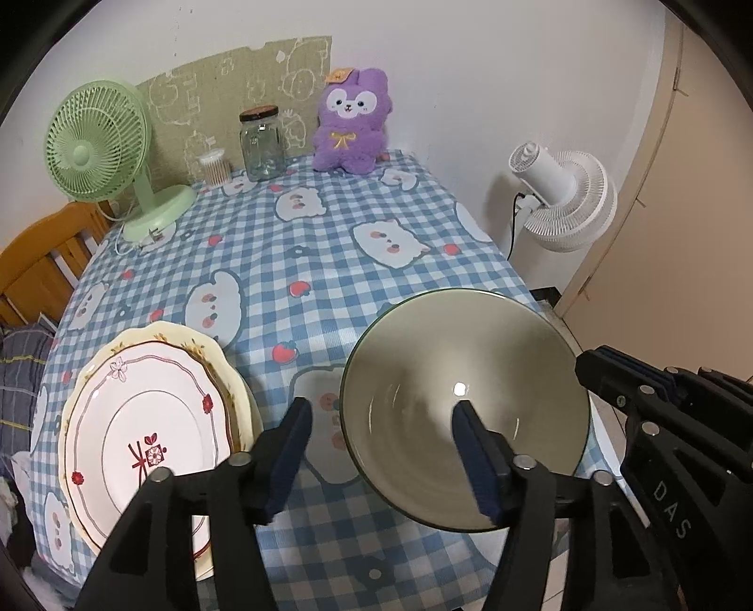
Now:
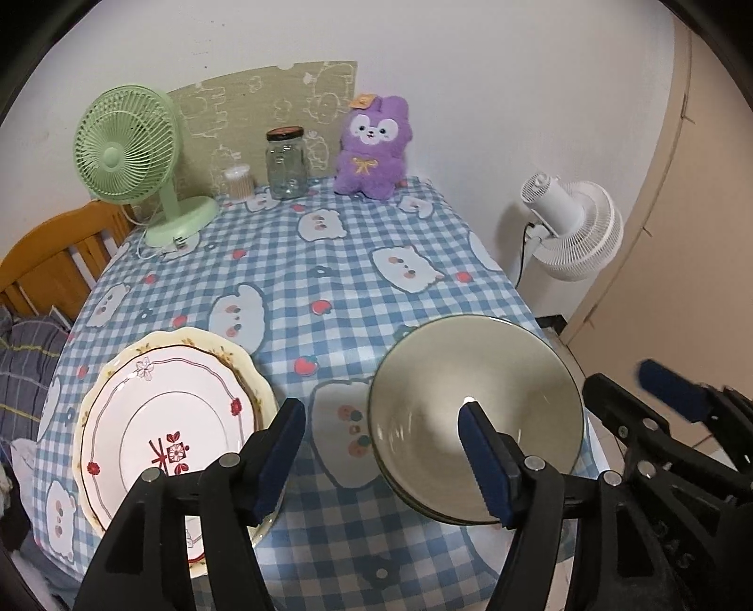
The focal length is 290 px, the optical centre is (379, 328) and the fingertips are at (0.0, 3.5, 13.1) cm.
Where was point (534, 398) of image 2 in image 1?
[530, 374]
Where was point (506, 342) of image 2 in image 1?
[497, 317]
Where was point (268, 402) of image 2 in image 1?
[240, 396]
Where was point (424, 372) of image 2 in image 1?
[409, 353]
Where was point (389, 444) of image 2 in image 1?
[371, 436]
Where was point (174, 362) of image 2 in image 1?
[147, 360]
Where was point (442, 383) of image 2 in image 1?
[429, 364]
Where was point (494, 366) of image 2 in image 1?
[485, 343]
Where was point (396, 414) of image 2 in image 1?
[379, 402]
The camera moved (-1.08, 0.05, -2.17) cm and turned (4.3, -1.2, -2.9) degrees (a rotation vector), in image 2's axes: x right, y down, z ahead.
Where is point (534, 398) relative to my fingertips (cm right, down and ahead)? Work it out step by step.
Match in image 1: (530, 374)
Lens distortion: too large to triangulate
Estimated depth: about 16.5 cm
Right of the camera: about 10.1 cm
Down from the camera: about 4.6 cm
Offset = (right, down, depth) - fingertips = (10.1, 4.6, 16.5) - (0.0, 3.5, 13.1) = (10.1, 1.1, 3.4) cm
Between the fingers? no
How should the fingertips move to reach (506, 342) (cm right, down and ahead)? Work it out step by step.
Match in image 1: (497, 317)
Lens distortion: small
Without the rotation = (497, 317) rotated by (-4.3, 1.2, 2.9) degrees = (504, 345)
Shift in y = 345 - 342 = 3 px, too small to triangulate
Estimated depth: about 17.7 cm
Right of the camera: about 8.3 cm
Down from the camera: about 0.9 cm
Offset = (right, down, depth) - fingertips = (8.3, 0.9, 17.7) - (0.0, 3.5, 13.1) = (8.3, -2.6, 4.6) cm
Between the fingers? no
